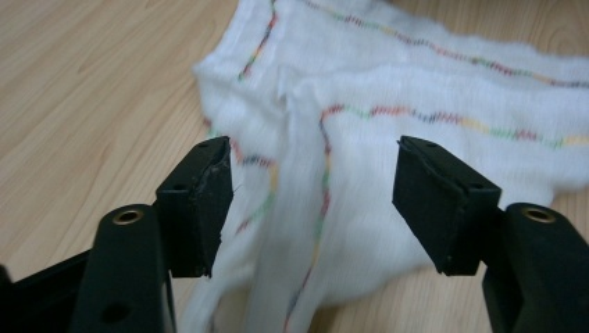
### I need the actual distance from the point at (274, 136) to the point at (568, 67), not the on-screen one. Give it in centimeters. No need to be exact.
The real-world distance between the point at (274, 136) and the point at (568, 67) is approximately 19 cm.

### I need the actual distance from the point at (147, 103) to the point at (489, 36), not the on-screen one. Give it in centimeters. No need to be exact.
The real-world distance between the point at (147, 103) and the point at (489, 36) is approximately 23 cm.

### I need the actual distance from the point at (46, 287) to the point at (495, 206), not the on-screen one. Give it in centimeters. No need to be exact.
The real-world distance between the point at (46, 287) and the point at (495, 206) is approximately 10 cm.

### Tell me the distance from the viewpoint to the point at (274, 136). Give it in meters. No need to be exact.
The distance between the lens and the point at (274, 136) is 0.17 m.

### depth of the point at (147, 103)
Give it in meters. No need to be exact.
Looking through the camera, the point at (147, 103) is about 0.19 m away.

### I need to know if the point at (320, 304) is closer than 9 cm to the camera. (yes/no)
no

